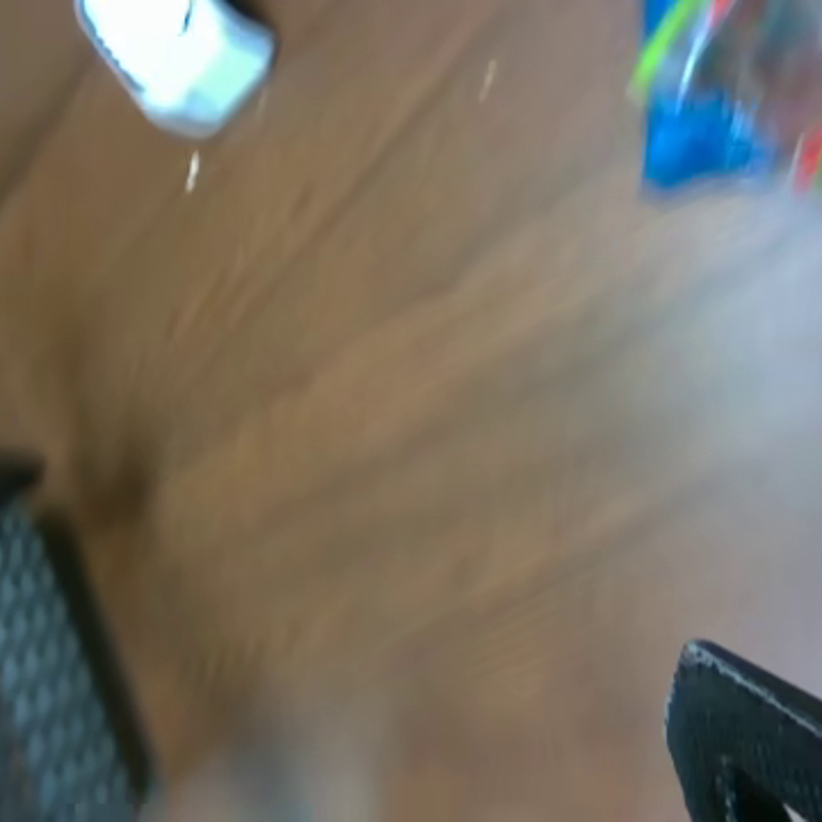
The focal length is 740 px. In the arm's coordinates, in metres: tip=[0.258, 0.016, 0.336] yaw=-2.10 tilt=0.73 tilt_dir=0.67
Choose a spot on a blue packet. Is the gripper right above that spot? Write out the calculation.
Blue packet: pixel (697, 133)
Spot straight below the gripper: (769, 379)
Gap right in the image ≈ -0.037 m
Gap up in the image ≈ 0.115 m
Image right, in the arm's axes = (cos(yaw), sin(yaw)) = (cos(-2.10), sin(-2.10)) = (-0.505, -0.863)
Image up, in the arm's axes = (-sin(yaw), cos(yaw)) = (0.863, -0.505)
Move = gap right × image right + gap up × image up = -0.037 × (-0.505, -0.863) + 0.115 × (0.863, -0.505) = (0.118, -0.026) m
Goal = tip + move = (0.258, 0.016) + (0.118, -0.026) = (0.376, -0.010) m
Length of the move = √(0.118² + (-0.026)²) = 0.121 m
Lined up (within 0.02 m)? 0.121 ≥ 0.02, so no
